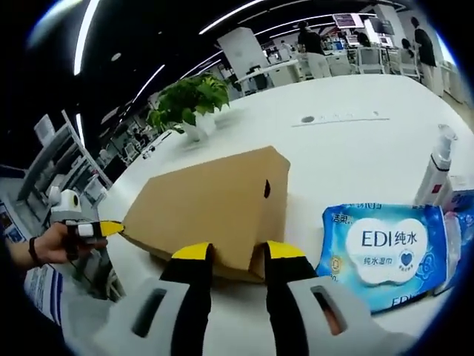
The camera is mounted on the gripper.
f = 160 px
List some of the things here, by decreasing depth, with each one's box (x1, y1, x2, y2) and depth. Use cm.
- white office chair: [125, 142, 139, 164]; 449.7 cm
- white office chair: [306, 53, 332, 79]; 176.3 cm
- white office chair: [326, 55, 353, 76]; 169.3 cm
- green potted plant: [147, 73, 229, 141]; 52.9 cm

